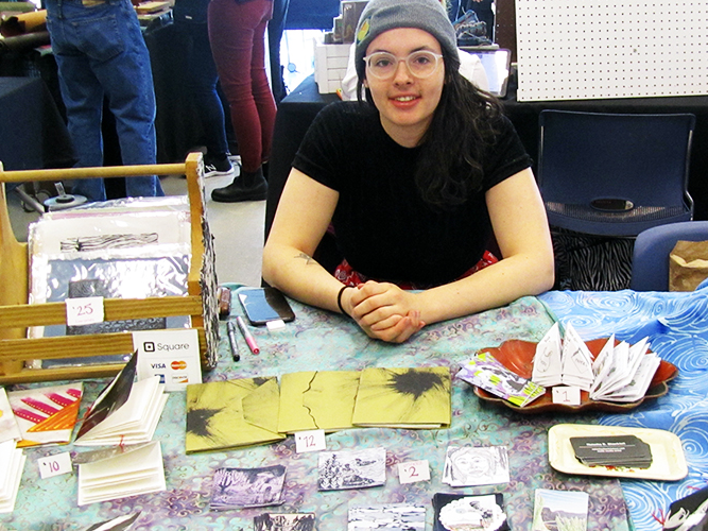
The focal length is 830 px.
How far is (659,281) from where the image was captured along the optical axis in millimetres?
1951

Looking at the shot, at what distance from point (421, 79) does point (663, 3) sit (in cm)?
168

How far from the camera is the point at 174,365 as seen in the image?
1.34m

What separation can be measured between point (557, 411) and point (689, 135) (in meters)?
1.78

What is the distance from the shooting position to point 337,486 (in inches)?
43.1

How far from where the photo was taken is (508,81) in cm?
322

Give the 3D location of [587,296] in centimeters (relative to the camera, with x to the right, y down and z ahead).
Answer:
(45, 6, 155)

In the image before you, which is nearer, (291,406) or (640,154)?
(291,406)

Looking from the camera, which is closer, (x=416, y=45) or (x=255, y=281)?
(x=416, y=45)

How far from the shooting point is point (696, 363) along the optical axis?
1.31 meters

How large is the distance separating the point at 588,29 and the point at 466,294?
1.79m

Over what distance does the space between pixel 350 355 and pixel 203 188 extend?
1.21ft

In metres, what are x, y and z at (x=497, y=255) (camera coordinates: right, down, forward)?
(0.39, -0.03, 2.21)

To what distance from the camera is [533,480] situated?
1077 millimetres

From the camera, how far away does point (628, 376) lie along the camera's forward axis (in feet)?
3.95

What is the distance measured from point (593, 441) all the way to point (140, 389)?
679 millimetres

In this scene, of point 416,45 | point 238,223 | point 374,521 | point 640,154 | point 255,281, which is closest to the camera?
point 374,521

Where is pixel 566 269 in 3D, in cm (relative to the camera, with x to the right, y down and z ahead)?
(76, 1, 291)

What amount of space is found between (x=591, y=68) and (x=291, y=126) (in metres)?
1.11

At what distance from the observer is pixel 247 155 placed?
4.60 m

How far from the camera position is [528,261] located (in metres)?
1.59

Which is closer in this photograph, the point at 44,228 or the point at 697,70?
the point at 44,228

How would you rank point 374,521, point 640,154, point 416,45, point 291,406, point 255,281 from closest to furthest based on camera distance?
point 374,521
point 291,406
point 416,45
point 640,154
point 255,281
